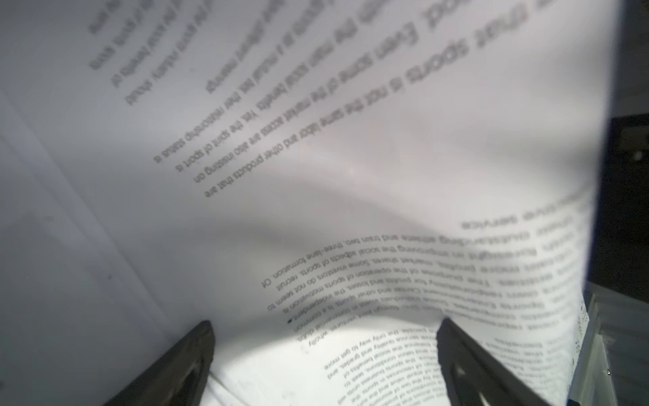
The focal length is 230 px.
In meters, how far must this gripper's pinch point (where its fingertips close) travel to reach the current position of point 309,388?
0.044

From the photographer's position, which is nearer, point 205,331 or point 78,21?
point 78,21

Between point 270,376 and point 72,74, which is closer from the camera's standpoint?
point 72,74

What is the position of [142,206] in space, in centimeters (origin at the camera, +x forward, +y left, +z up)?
(8.1, 6.5, -0.1)

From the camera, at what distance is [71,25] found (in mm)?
64

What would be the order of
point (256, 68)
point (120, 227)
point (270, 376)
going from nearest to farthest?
point (256, 68) < point (120, 227) < point (270, 376)

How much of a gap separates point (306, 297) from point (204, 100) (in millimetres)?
82

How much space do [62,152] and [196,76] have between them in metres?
0.048

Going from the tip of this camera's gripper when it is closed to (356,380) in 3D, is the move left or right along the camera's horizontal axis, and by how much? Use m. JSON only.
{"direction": "right", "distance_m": 0.018}

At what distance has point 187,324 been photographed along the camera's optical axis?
9.3cm

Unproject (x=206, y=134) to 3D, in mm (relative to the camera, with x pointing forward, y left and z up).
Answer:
(70, 36, 20)

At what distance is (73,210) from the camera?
0.245 feet

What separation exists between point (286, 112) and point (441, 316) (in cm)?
11.1

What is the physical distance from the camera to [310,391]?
0.117 m

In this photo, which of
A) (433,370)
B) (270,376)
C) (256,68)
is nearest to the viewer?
(256,68)

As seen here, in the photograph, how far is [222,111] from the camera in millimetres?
66

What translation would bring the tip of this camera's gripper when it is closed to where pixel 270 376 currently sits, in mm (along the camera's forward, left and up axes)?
(12, 25, -25)

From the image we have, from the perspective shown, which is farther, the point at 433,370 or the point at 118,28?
the point at 433,370

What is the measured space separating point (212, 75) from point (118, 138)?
0.117ft

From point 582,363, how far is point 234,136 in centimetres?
58.3

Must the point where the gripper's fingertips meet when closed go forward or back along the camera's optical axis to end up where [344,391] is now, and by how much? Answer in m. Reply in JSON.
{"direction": "forward", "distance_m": 0.031}

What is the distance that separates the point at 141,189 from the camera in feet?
0.256

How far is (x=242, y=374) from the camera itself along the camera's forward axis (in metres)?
0.101

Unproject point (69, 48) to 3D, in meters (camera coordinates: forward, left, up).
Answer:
(0.061, 0.068, 0.039)

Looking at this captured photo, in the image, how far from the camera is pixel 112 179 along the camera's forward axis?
7.5 centimetres

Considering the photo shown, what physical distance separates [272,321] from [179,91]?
91mm

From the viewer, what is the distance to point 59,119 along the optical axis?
6.5cm
